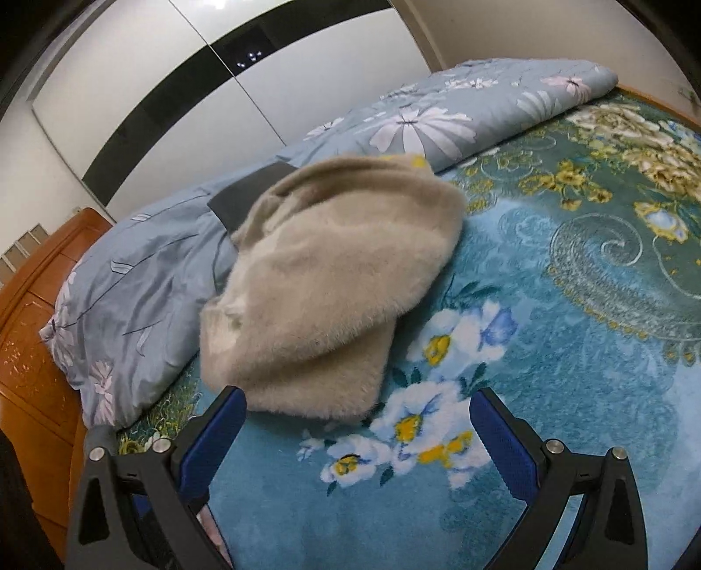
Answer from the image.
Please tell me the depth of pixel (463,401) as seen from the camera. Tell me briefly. Estimated at 7.5 inches.
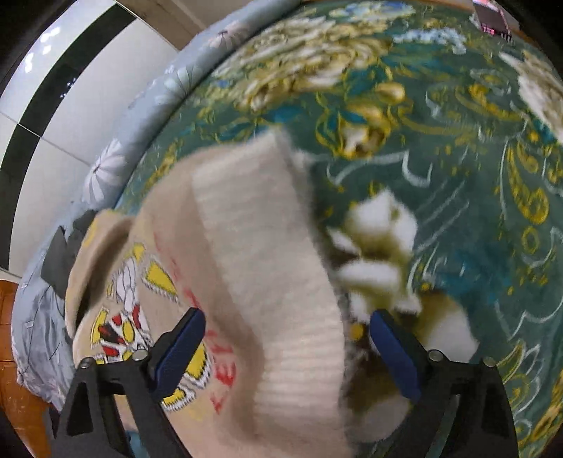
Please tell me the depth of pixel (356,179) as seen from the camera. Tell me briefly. Estimated at 5.2 inches.
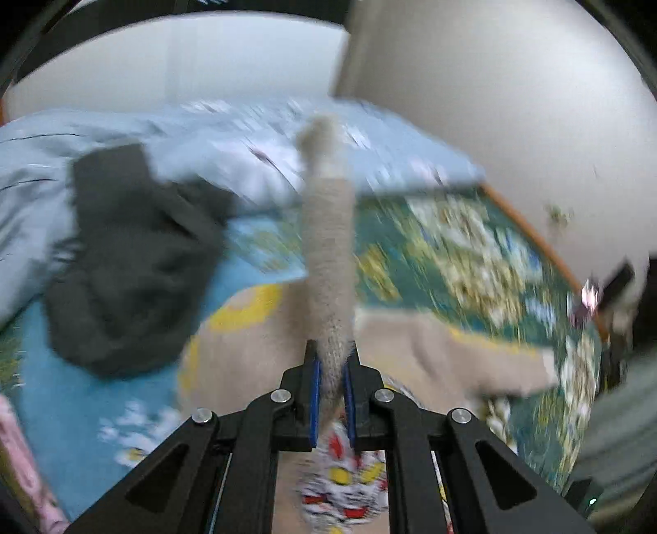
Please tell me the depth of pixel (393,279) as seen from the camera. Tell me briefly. Estimated at 16.4 inches.
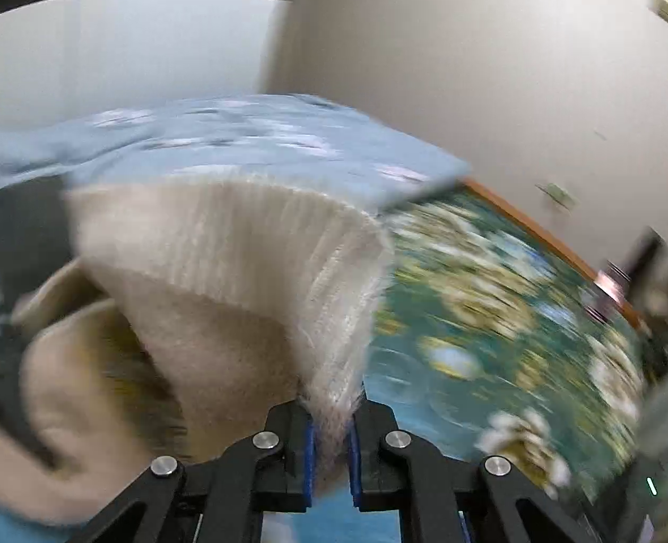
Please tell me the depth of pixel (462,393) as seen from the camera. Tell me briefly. Estimated at 14.6 inches.
